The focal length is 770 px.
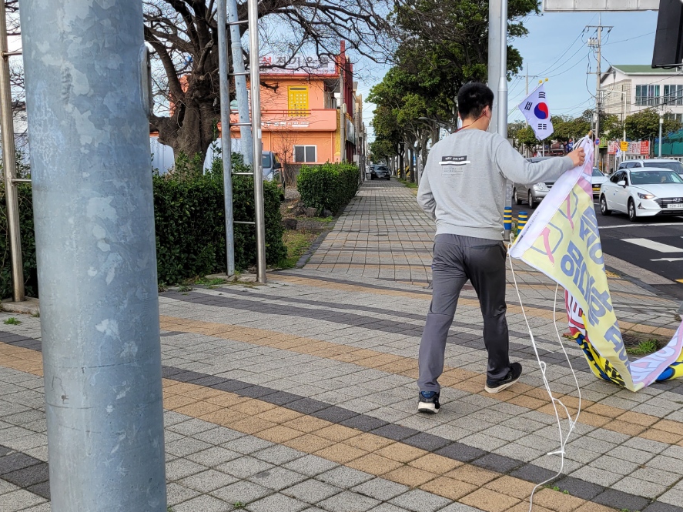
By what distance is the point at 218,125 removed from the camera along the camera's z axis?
21571 millimetres

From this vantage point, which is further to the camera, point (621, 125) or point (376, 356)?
point (621, 125)

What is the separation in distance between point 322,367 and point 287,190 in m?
25.9

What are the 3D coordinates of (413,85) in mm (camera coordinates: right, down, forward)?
(3551, -8355, 37302)

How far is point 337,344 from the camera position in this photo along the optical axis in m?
6.43

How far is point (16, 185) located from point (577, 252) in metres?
5.91

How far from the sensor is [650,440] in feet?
13.5

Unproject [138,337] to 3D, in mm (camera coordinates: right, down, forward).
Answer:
(-543, 219, 2151)

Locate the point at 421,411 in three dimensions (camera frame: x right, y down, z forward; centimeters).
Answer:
(48, 92, 457)

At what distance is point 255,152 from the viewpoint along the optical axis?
9.84 meters

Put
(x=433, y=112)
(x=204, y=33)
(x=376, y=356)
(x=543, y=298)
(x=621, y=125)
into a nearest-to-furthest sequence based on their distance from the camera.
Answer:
(x=376, y=356)
(x=543, y=298)
(x=204, y=33)
(x=433, y=112)
(x=621, y=125)

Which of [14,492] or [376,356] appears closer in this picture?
[14,492]

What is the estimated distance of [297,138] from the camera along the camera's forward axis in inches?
2050

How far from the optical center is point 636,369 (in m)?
5.29

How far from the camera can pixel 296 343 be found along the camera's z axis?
6.49 metres

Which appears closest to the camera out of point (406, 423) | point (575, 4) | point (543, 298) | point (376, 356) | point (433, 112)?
point (406, 423)

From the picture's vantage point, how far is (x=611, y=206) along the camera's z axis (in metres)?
23.0

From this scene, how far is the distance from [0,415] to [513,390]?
10.4ft

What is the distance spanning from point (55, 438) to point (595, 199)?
27708mm

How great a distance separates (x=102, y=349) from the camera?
210 centimetres

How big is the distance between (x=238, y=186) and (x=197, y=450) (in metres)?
7.16

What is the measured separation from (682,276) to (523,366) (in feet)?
23.1
